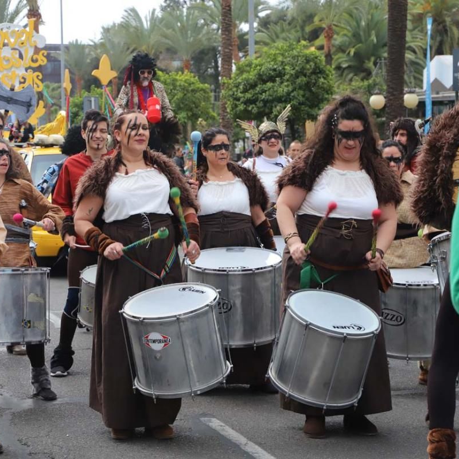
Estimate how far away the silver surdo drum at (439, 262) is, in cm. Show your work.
Edges: (444, 232), (441, 293)
Actual span ≈ 32.9 cm
Span in the image = √((444 − 441)² + (293 − 232)²) = 61 px
Focal length ≈ 950 px
Depth = focal length × actual span ÷ span in the image = 950 × 32.9 ÷ 61 = 512.4 cm
